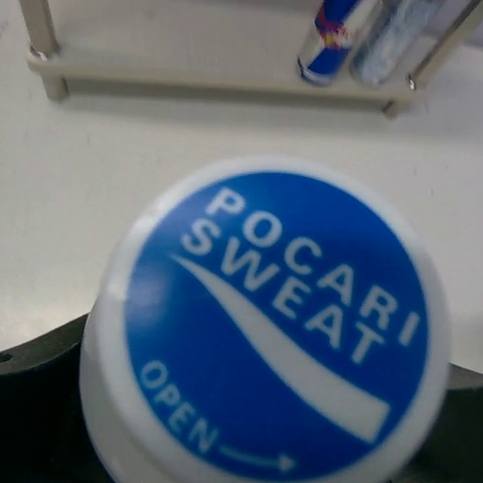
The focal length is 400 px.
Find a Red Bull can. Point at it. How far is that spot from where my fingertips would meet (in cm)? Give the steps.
Where the fingertips would meet: at (234, 290), depth: about 14.9 cm
Red Bull can: at (342, 19), depth: about 40.2 cm
Ahead = object depth - fingertip depth = 40.2 - 14.9 = 25.3 cm
Right of the fingertips: about 10.1 cm
Down from the fingertips: about -24.9 cm
Straight-line distance = sqrt(ahead^2 + right^2 + down^2) = sqrt(25.3^2 + 10.1^2 + (-24.9)^2) = 36.9 cm
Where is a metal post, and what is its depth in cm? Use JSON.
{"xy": [37, 17], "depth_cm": 36.3}
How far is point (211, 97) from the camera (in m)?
0.522
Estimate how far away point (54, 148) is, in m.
0.439
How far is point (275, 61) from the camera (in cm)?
48.4
